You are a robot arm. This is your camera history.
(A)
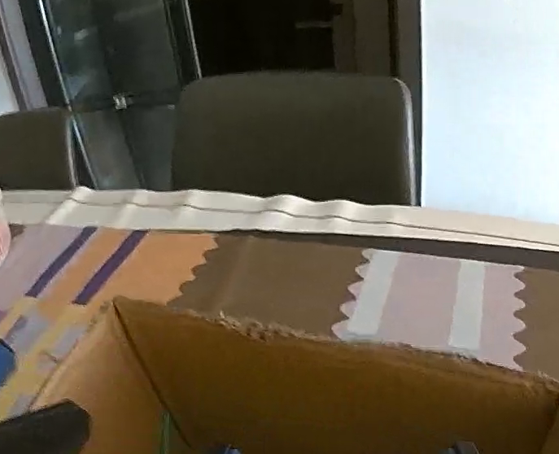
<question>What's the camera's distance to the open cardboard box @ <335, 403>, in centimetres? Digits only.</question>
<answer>22.2</answer>
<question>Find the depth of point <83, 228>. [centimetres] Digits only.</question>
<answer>63.8</answer>
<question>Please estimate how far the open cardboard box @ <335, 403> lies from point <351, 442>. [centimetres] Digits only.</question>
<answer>3.3</answer>
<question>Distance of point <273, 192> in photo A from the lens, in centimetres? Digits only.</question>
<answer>71.1</answer>
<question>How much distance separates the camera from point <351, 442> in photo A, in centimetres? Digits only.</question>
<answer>23.7</answer>
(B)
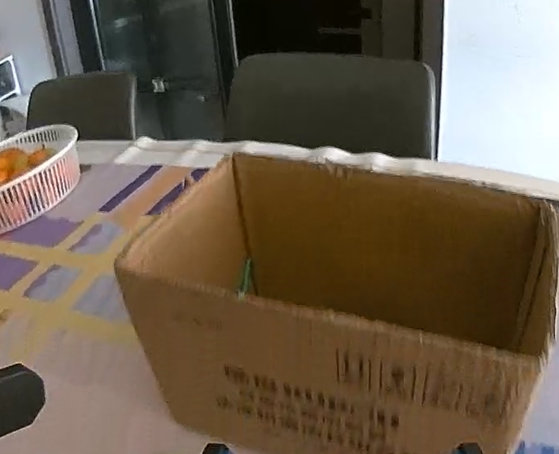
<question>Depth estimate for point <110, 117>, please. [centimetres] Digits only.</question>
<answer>93.5</answer>
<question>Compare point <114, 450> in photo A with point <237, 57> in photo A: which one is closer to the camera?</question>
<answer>point <114, 450> in photo A</answer>
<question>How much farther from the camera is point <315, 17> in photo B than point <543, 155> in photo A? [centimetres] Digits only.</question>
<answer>212.4</answer>
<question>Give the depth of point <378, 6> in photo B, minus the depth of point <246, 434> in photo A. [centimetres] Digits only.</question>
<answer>124.7</answer>
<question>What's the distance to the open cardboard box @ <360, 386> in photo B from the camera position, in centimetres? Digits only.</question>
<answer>22.5</answer>
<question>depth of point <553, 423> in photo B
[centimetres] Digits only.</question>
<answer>30.1</answer>
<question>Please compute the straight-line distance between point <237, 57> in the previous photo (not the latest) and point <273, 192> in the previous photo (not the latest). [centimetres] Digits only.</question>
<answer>298.0</answer>
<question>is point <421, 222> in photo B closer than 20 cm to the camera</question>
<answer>no</answer>
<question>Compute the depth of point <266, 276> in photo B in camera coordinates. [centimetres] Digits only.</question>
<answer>41.6</answer>
